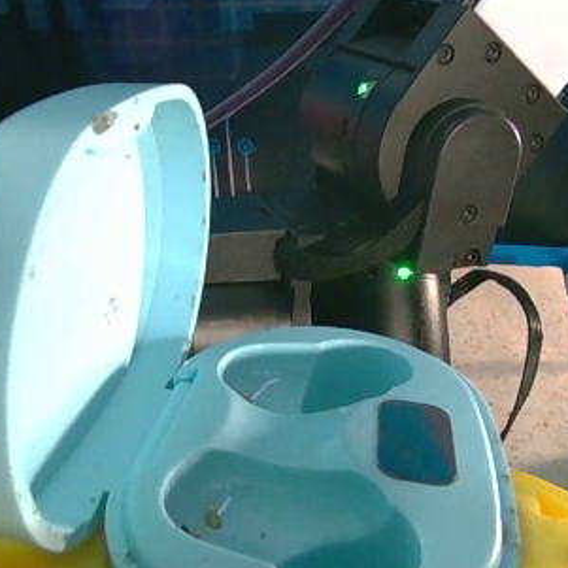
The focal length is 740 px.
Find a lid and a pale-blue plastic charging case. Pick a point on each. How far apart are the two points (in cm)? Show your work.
Lid: at (59, 300), depth ≈ 7.5 cm
Pale-blue plastic charging case: at (297, 493), depth ≈ 7.2 cm
Gap in the image plane ≈ 3.1 cm
Depth gap = 7.5 - 7.2 = 0.3 cm
Straight-line distance = √(gap in the image plane² + depth gap²) = √(3.1² + 0.3²) = 3.1 cm
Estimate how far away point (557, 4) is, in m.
0.235
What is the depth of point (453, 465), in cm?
7.5
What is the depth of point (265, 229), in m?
0.237
